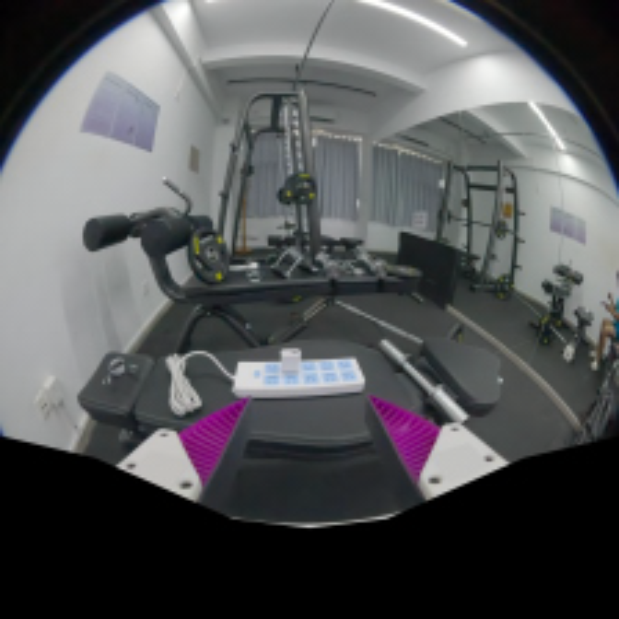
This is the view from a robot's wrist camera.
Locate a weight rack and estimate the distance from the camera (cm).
313,216, 228 cm
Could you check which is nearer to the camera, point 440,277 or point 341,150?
point 440,277
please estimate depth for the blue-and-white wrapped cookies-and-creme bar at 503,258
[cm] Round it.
I can't tell, because I don't see any blue-and-white wrapped cookies-and-creme bar.
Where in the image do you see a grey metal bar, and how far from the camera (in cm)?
421,379, 63 cm
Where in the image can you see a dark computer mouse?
I can't spot any dark computer mouse.
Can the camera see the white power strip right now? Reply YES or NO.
YES
